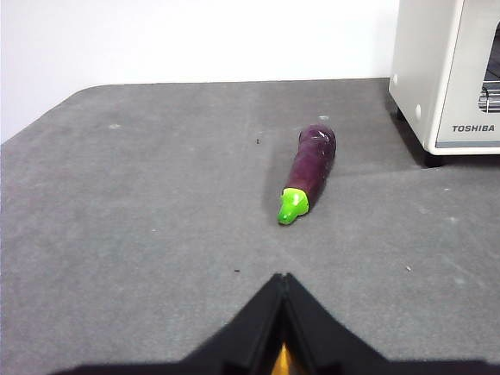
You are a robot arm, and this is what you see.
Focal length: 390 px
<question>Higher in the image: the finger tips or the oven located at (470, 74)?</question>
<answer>The oven located at (470, 74).</answer>
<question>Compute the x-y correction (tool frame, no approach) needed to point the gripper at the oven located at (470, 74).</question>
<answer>6.8 in right, then 2.3 in up.</answer>
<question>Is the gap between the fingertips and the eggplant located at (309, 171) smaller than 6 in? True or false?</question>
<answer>False.</answer>
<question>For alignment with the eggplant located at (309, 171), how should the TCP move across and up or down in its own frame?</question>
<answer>1.0 in right, then 1.2 in down.</answer>
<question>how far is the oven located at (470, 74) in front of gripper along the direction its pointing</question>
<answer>10.9 in.</answer>
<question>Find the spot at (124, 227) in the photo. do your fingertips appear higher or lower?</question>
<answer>Lower.</answer>
